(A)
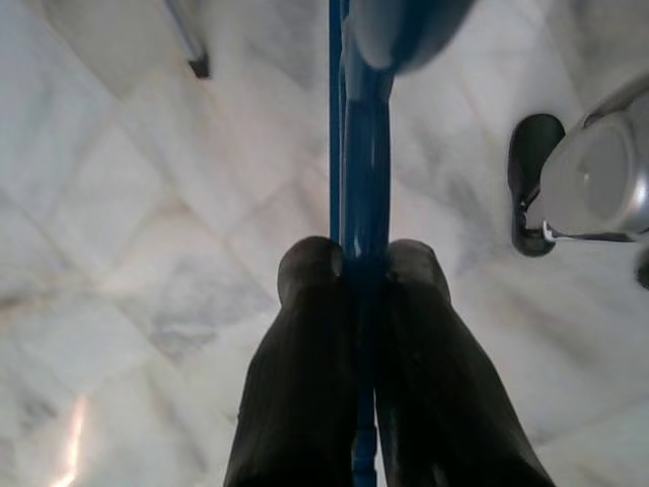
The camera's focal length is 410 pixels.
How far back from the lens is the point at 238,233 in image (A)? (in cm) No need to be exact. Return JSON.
{"estimate_cm": 64}
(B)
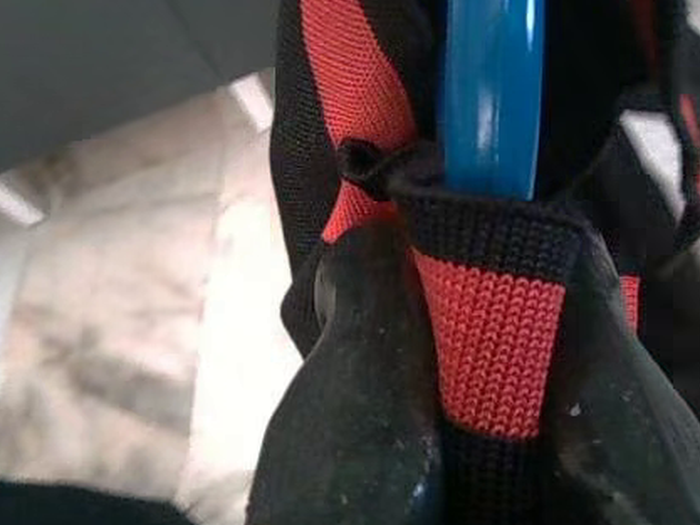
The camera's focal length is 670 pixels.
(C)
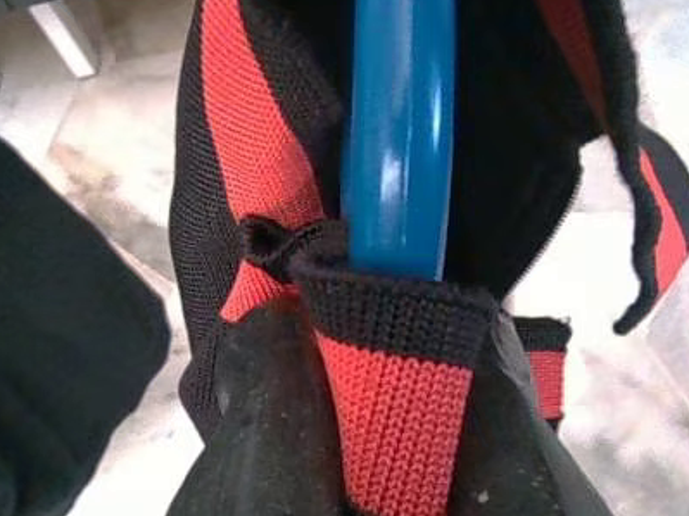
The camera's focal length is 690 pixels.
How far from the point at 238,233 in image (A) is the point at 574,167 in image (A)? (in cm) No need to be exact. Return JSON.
{"estimate_cm": 47}
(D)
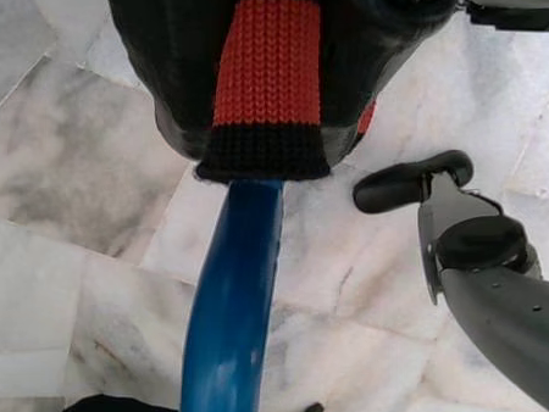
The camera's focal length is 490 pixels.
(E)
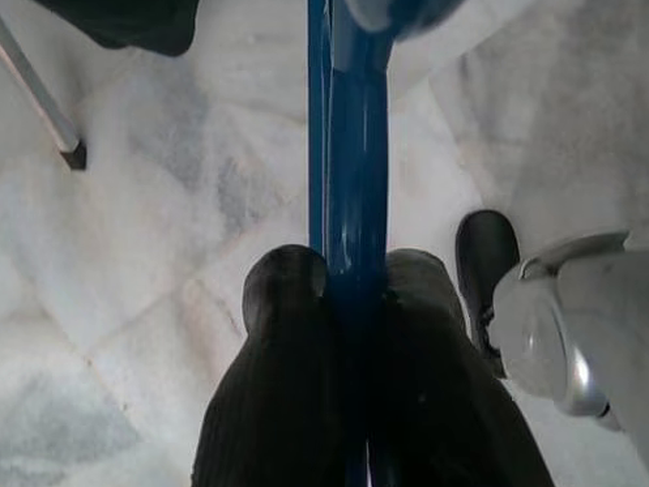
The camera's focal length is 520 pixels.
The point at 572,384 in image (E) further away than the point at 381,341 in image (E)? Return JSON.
{"estimate": true}
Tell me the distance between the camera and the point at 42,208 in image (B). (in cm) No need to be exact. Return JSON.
{"estimate_cm": 101}
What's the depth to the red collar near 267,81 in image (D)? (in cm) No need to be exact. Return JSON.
{"estimate_cm": 6}
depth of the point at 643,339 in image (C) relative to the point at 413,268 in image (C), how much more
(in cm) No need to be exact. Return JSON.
{"estimate_cm": 69}
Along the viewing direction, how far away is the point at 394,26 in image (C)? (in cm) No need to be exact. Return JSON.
{"estimate_cm": 7}
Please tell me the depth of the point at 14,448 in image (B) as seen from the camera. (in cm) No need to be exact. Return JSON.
{"estimate_cm": 91}
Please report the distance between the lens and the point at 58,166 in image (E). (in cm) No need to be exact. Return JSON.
{"estimate_cm": 68}
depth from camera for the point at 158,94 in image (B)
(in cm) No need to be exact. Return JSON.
{"estimate_cm": 79}
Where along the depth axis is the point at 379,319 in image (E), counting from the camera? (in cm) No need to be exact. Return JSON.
{"estimate_cm": 8}
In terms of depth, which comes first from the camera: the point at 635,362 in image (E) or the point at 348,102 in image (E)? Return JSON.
{"estimate": "point at 348,102 in image (E)"}
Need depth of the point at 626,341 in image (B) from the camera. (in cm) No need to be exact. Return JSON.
{"estimate_cm": 6}
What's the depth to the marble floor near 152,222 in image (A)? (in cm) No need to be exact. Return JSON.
{"estimate_cm": 65}
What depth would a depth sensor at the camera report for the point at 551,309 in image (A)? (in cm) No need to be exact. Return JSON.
{"estimate_cm": 60}
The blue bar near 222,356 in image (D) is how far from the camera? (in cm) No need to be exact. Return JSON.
{"estimate_cm": 7}
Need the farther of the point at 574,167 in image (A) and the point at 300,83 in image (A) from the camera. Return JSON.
{"estimate": "point at 300,83 in image (A)"}
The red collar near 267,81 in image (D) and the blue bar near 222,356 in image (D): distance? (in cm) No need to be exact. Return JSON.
{"estimate_cm": 4}
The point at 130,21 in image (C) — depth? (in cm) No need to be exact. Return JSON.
{"estimate_cm": 113}
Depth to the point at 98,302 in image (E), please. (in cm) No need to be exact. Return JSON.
{"estimate_cm": 69}
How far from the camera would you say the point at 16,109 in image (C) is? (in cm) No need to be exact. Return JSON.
{"estimate_cm": 110}
